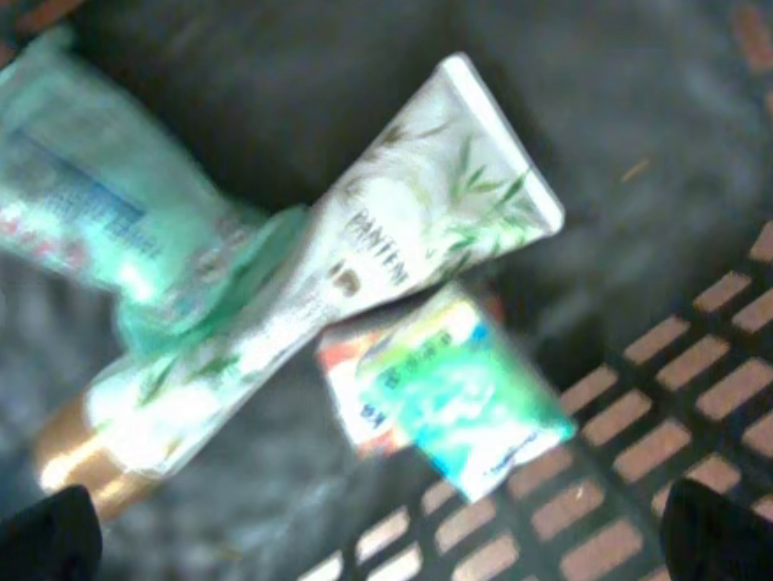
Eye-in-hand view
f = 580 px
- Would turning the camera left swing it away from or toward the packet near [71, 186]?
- Toward
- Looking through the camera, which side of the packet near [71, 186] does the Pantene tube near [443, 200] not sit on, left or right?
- Left
